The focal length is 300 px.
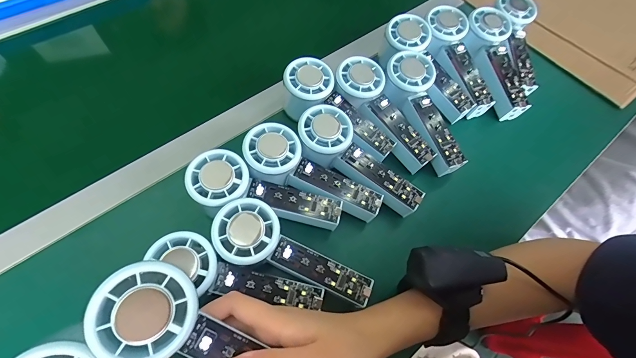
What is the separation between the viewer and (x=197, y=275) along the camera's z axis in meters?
0.25

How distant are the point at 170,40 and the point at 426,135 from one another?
86.9cm

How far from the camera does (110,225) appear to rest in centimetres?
49.8

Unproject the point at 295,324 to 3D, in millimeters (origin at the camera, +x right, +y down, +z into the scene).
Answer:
(-16, 105, 220)

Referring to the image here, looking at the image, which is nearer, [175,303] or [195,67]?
[175,303]

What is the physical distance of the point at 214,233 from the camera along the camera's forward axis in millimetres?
259

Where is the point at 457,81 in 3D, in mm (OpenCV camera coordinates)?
(175, -123, 385)

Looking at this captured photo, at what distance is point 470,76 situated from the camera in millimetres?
386

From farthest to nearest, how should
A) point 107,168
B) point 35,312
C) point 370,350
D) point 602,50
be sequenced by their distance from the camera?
1. point 107,168
2. point 602,50
3. point 35,312
4. point 370,350

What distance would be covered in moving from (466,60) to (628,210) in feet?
1.62

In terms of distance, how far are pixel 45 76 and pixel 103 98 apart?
141mm

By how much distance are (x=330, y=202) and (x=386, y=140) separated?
10.1 centimetres

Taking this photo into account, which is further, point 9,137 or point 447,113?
point 9,137

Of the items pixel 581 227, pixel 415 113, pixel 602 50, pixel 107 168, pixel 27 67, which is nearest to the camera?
pixel 415 113

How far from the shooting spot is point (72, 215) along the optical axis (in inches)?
18.74

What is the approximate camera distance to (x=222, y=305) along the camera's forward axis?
0.755ft

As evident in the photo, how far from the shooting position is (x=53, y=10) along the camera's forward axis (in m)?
0.47

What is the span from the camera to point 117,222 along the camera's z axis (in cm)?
50.3

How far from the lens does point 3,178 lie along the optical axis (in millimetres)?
816

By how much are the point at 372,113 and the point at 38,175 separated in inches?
40.32

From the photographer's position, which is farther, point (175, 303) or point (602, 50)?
point (602, 50)

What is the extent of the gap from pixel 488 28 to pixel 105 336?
50.0 centimetres

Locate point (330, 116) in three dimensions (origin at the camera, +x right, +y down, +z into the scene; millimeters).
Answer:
(13, -66, 318)
